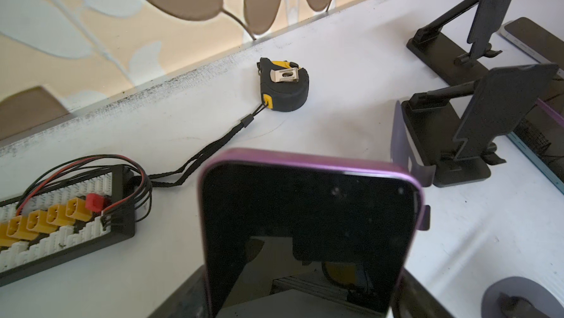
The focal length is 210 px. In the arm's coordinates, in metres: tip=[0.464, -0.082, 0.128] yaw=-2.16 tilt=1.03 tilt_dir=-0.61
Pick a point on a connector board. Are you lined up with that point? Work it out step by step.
Connector board: at (60, 236)
Where the gripper would land if lowered vertically: (301, 278)
Error right in the image ~ -0.206 m
Error up in the image ~ 0.038 m
Image right, in the arm's axes = (cos(yaw), sin(yaw)) = (cos(-2.16), sin(-2.16)) = (-0.556, -0.831)
Image up, in the arm's axes = (-sin(yaw), cos(yaw)) = (0.831, -0.556)
Move = error right * image right + error up * image up = -0.206 * (-0.556, -0.831) + 0.038 * (0.831, -0.556) = (0.146, 0.150) m
Target = tip + move = (0.464, -0.082) + (0.146, 0.150) = (0.610, 0.068) m
Length of the move = sqrt(0.146**2 + 0.150**2) = 0.209 m
Lined up (within 0.02 m)? 0.209 >= 0.02, so no
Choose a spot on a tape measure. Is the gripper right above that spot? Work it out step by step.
Tape measure: at (283, 78)
Where the gripper would land if lowered vertically: (301, 278)
Error right in the image ~ -0.018 m
Error up in the image ~ 0.205 m
Image right, in the arm's axes = (cos(yaw), sin(yaw)) = (cos(-2.16), sin(-2.16)) = (-0.556, -0.831)
Image up, in the arm's axes = (-sin(yaw), cos(yaw)) = (0.831, -0.556)
Move = error right * image right + error up * image up = -0.018 * (-0.556, -0.831) + 0.205 * (0.831, -0.556) = (0.180, -0.099) m
Target = tip + move = (0.464, -0.082) + (0.180, -0.099) = (0.644, -0.181) m
Length of the move = sqrt(0.180**2 + (-0.099)**2) = 0.205 m
Lined up (within 0.02 m)? 0.205 >= 0.02, so no
